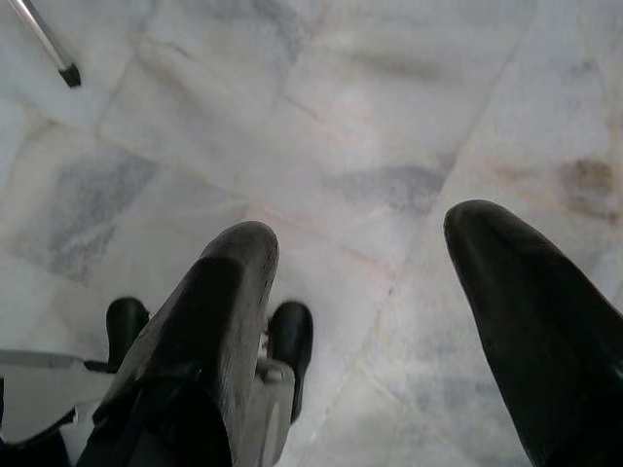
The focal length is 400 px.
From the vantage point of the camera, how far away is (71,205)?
679 millimetres

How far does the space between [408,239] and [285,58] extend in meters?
0.378

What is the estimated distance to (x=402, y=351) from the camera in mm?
638

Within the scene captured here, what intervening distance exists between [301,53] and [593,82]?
50.0 cm

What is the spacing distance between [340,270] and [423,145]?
0.835 ft

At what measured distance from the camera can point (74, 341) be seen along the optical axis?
2.204ft

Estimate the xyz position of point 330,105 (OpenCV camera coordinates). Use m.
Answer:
(0.030, -0.215, 0.675)

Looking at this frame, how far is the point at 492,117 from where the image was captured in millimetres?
662

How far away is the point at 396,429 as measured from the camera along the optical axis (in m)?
0.627

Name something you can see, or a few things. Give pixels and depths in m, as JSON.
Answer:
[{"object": "marble floor", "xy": [370, 117], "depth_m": 0.670}]

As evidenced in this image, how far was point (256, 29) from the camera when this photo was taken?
687 millimetres

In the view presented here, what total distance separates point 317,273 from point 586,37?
24.06 inches

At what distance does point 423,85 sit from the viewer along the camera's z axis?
670mm

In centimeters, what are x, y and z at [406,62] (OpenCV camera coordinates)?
(16.1, -28.9, 67.3)

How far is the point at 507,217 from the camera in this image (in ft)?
0.298
